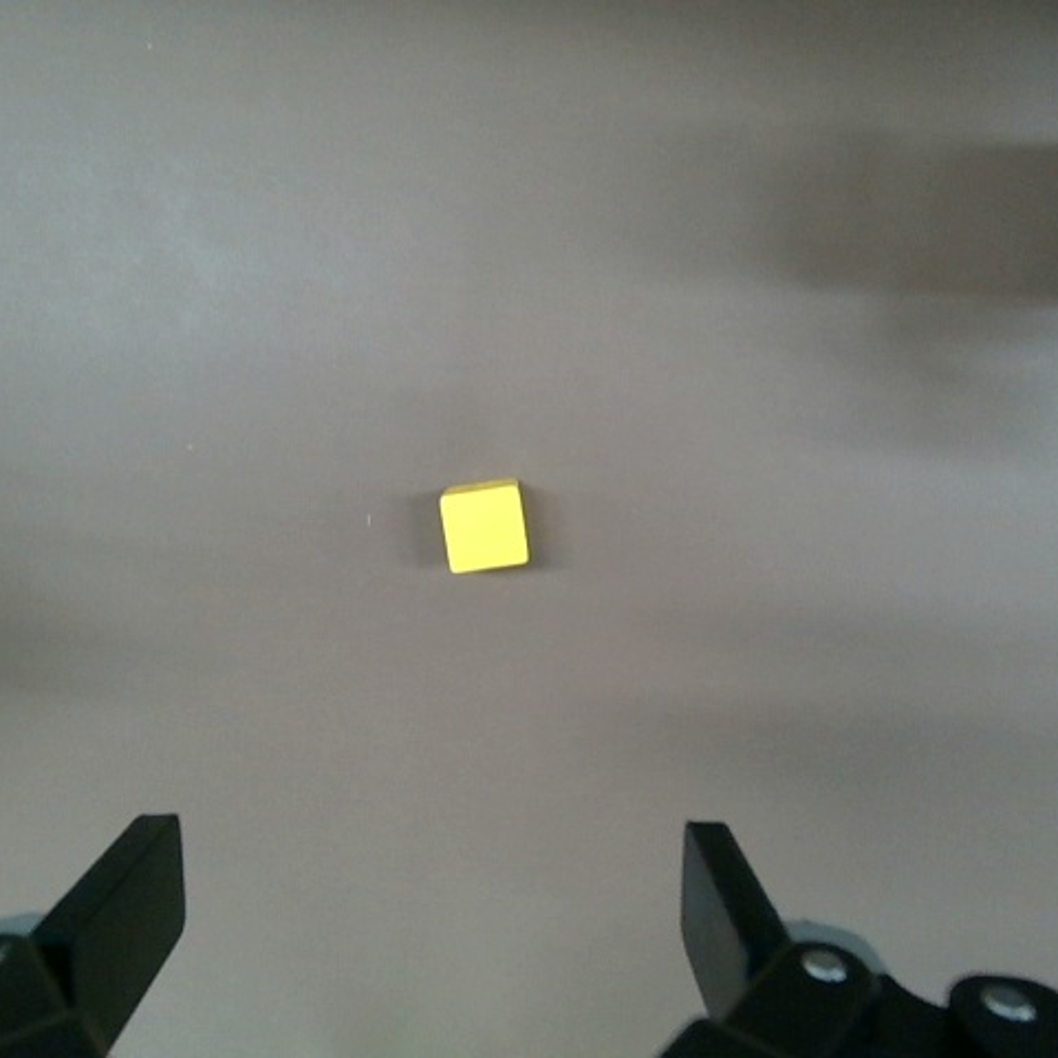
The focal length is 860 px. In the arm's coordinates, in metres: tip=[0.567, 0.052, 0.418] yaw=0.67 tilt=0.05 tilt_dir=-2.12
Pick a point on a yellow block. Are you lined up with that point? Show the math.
Yellow block: at (483, 516)
Going straight down, the gripper lands at: (499, 550)
Offset right in the picture ~ -0.009 m
Offset up in the picture ~ 0.021 m
Picture right, in the arm's axes = (cos(yaw), sin(yaw)) = (cos(0.67), sin(0.67)) = (0.784, 0.621)
Picture up, in the arm's axes = (-sin(yaw), cos(yaw)) = (-0.621, 0.784)
Move = offset right * picture right + offset up * picture up = -0.009 * (0.784, 0.621) + 0.021 * (-0.621, 0.784) = (-0.020, 0.011) m
Goal = tip + move = (0.567, 0.052) + (-0.020, 0.011) = (0.547, 0.063) m
Distance to move = sqrt((-0.020)**2 + 0.011**2) = 0.023 m
Lined up (within 0.02 m)? 0.023 >= 0.02, so no
